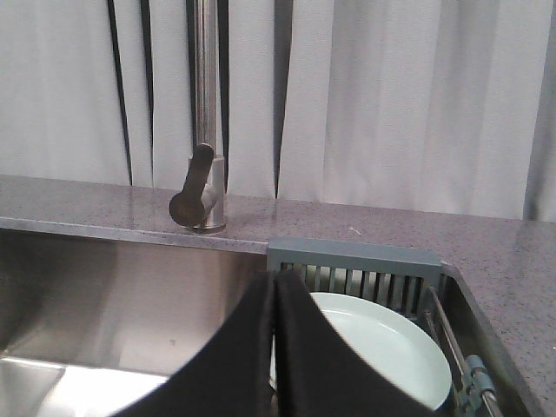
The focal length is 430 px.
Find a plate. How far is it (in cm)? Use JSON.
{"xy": [387, 340], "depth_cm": 43.6}
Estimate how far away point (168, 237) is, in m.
0.517
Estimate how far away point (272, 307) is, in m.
0.094
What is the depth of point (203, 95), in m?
0.492
